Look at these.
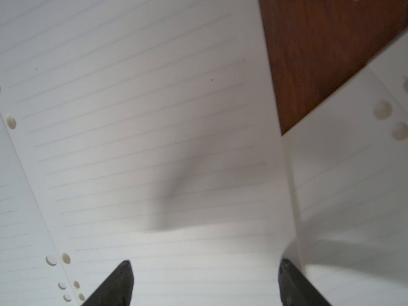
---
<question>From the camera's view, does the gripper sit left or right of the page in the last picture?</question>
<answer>right</answer>
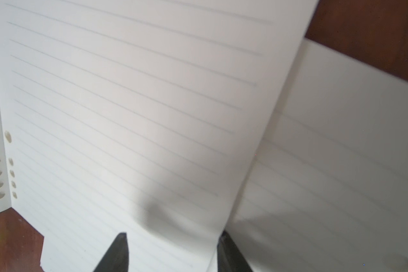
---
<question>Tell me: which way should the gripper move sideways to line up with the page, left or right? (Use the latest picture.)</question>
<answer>right</answer>
